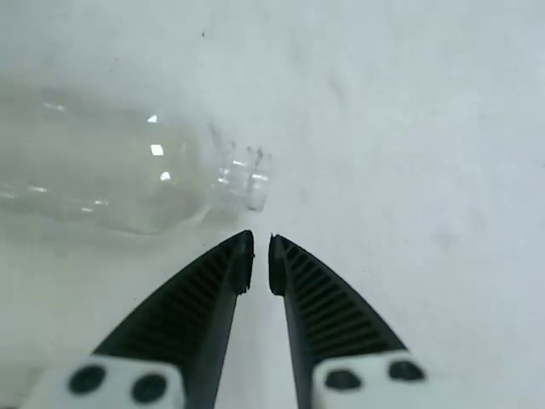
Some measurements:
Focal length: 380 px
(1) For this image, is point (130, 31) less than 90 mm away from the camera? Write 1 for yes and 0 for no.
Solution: 0
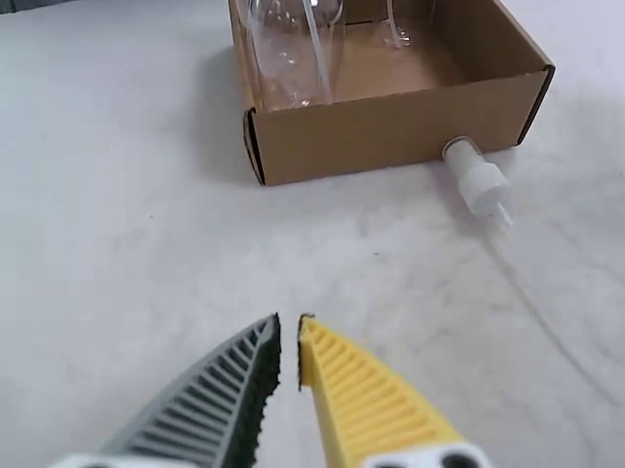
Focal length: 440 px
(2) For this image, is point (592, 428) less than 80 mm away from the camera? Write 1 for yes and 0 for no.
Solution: 0
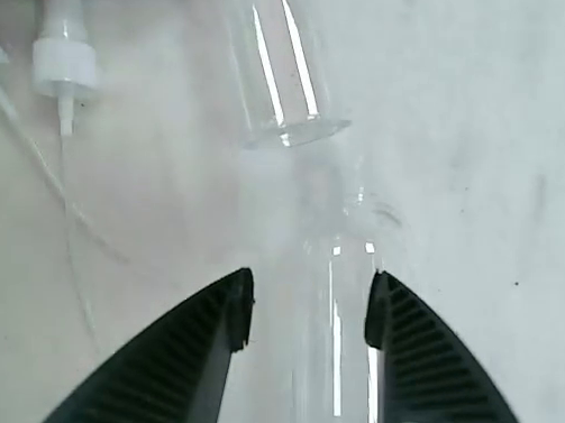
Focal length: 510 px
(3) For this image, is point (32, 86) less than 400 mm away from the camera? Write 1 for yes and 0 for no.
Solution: 1
